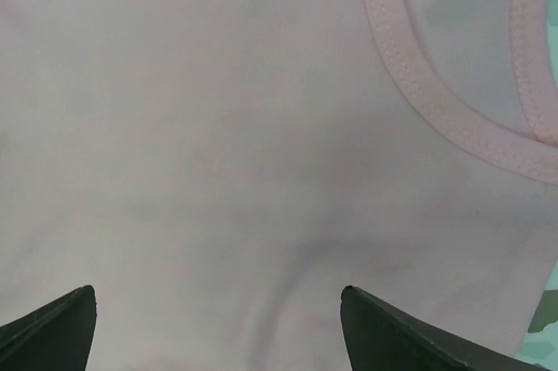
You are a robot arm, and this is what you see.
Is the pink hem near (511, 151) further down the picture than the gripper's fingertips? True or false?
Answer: False.
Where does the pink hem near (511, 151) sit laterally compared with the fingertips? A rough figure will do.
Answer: Right by 12cm.
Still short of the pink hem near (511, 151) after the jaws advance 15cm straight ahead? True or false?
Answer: False.
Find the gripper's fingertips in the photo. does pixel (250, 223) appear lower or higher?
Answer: Higher.
